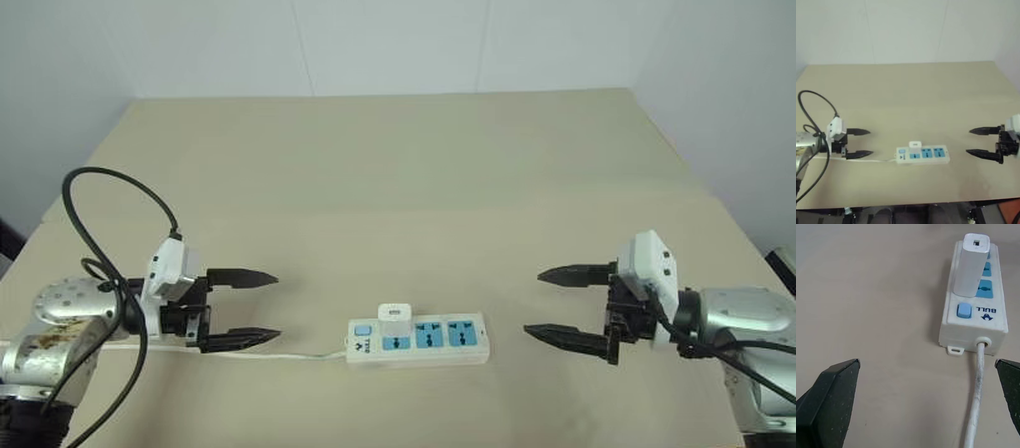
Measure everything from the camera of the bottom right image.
Quick check: width of the charger at (971, 265)? I'd say 2.0 centimetres.
How long is the charger at (971, 265) at its longest point? I'd guess 5.1 centimetres.
